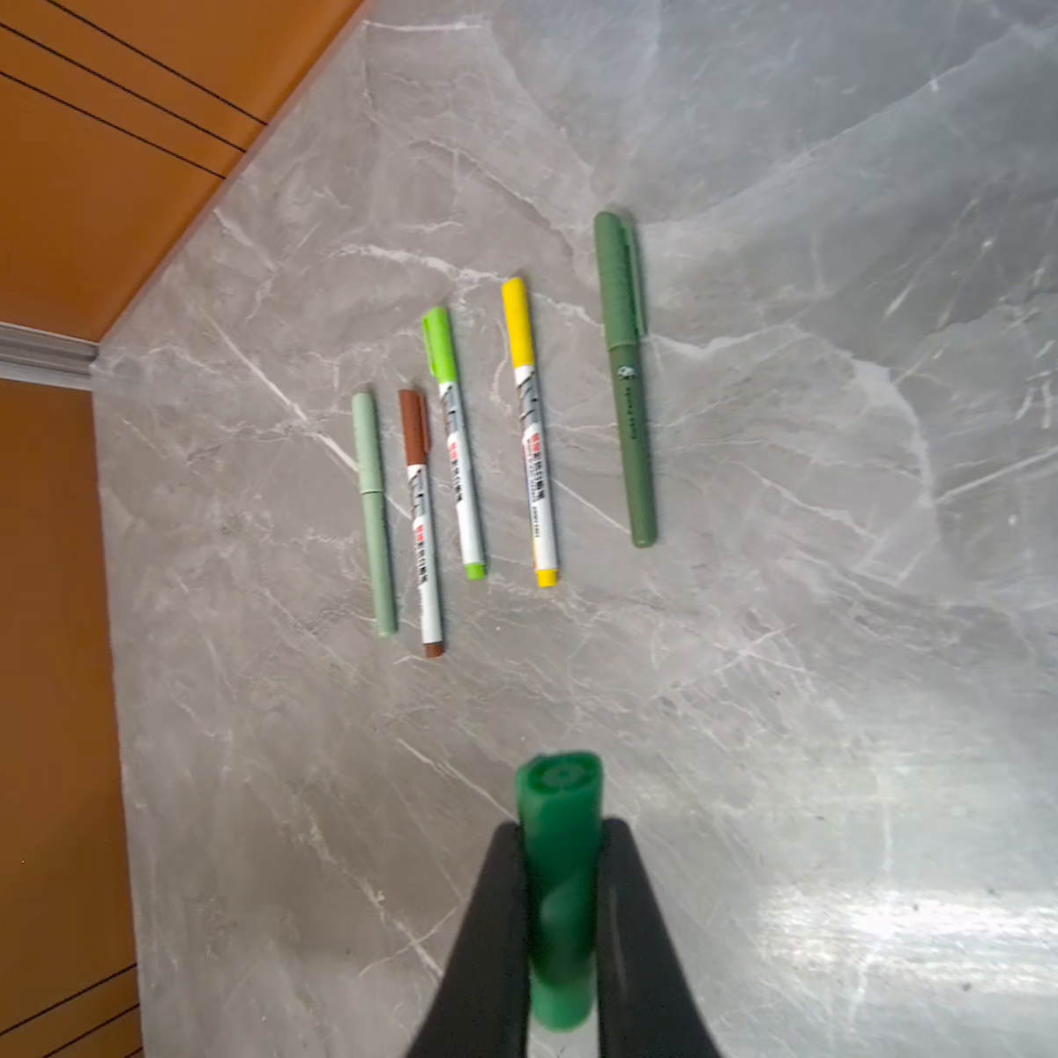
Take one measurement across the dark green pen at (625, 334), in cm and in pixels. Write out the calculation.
True size ~ 13.7 cm
Edge pixels: (612, 213), (650, 544)
Size in the image = sqrt((650 - 612)**2 + (544 - 213)**2) = 333 px
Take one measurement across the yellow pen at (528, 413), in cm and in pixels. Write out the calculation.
True size ~ 14.3 cm
Edge pixels: (513, 278), (549, 586)
Size in the image = sqrt((549 - 513)**2 + (586 - 278)**2) = 310 px
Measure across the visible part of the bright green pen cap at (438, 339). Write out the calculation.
True size ~ 3.9 cm
Edge pixels: (433, 309), (445, 382)
Size in the image = sqrt((445 - 433)**2 + (382 - 309)**2) = 74 px
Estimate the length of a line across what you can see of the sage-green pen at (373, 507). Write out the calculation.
True size ~ 14.0 cm
Edge pixels: (362, 392), (386, 635)
Size in the image = sqrt((386 - 362)**2 + (635 - 392)**2) = 244 px
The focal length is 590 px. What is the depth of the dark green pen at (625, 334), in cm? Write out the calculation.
Depth = focal length * true size / size in the image = 590 * 13.7 / 333 = 24.3 cm
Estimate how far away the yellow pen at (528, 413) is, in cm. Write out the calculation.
Depth = focal length * true size / size in the image = 590 * 14.3 / 310 = 27.2 cm
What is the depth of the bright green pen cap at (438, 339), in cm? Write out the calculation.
Depth = focal length * true size / size in the image = 590 * 3.9 / 74 = 31.1 cm
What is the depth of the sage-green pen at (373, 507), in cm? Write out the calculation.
Depth = focal length * true size / size in the image = 590 * 14.0 / 244 = 33.9 cm
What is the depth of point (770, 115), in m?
0.232
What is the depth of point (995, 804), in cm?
18.6
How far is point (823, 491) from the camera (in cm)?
21.7
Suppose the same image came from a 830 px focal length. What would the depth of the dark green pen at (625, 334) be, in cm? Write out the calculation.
Depth = focal length * true size / size in the image = 830 * 13.7 / 333 = 34.1 cm
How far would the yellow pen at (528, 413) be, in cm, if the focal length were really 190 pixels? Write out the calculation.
Depth = focal length * true size / size in the image = 190 * 14.3 / 310 = 8.8 cm
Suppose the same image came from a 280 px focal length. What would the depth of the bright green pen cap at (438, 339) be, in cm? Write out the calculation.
Depth = focal length * true size / size in the image = 280 * 3.9 / 74 = 14.8 cm
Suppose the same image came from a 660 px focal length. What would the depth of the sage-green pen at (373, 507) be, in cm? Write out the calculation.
Depth = focal length * true size / size in the image = 660 * 14.0 / 244 = 37.9 cm
